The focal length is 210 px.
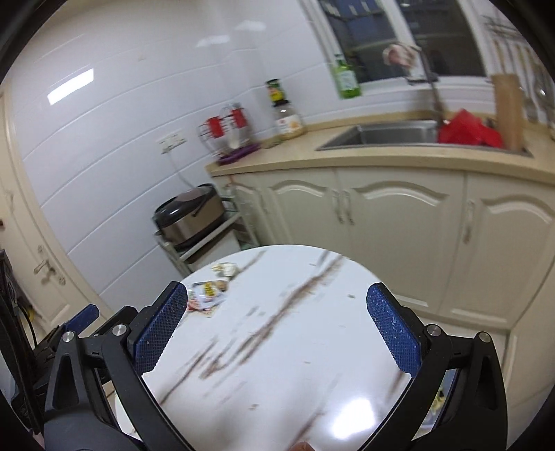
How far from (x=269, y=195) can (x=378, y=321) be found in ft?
3.126

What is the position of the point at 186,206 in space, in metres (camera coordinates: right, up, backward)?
(-0.406, 0.081, -0.927)

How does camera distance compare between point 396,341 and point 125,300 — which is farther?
point 125,300

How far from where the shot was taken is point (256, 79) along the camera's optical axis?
115.6 cm

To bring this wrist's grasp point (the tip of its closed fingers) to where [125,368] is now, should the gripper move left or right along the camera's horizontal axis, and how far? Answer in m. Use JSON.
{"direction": "left", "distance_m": 0.047}

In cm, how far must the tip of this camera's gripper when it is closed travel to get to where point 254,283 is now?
31.6

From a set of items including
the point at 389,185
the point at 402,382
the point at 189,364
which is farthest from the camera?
the point at 389,185

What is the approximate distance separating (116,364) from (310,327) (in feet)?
0.977

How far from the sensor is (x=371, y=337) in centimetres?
24.3

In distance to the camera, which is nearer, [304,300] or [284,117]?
[304,300]

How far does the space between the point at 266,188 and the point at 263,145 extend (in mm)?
458

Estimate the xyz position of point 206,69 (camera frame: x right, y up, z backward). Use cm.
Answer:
(-46.3, 105.3, -112.4)

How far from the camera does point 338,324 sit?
0.932 ft

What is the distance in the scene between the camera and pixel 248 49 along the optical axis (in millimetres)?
1071

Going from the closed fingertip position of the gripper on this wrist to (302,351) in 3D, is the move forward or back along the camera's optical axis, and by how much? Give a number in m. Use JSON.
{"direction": "forward", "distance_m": 0.136}

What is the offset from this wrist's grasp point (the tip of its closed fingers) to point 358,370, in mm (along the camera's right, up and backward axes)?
(104, -148, -81)

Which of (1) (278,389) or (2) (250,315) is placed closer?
(1) (278,389)

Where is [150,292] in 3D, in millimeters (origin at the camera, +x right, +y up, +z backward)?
(-755, -414, -1094)

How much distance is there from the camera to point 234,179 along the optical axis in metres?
1.148

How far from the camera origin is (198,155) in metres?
1.221

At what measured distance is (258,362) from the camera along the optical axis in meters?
0.271

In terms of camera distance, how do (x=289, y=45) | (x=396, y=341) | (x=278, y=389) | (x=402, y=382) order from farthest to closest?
(x=289, y=45) > (x=278, y=389) > (x=402, y=382) > (x=396, y=341)

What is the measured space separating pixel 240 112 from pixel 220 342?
4.149 feet

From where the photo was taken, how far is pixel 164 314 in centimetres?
7.9

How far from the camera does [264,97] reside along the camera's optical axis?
3.981 ft

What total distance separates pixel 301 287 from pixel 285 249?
129mm

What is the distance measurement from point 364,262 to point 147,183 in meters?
1.180
